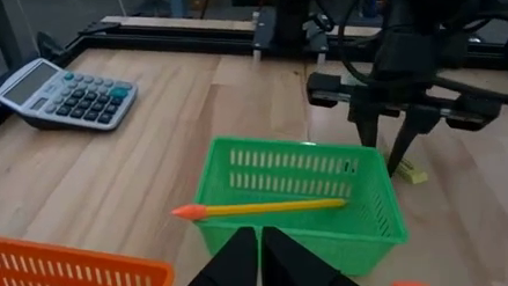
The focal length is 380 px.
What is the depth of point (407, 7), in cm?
35.0
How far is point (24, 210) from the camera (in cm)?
35.4
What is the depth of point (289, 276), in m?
0.075
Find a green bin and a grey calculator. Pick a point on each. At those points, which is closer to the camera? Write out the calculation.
Green bin: at (258, 171), depth ≈ 36.1 cm
Grey calculator: at (60, 99), depth ≈ 47.5 cm
Comparison: 36.1 < 47.5
Closer: green bin
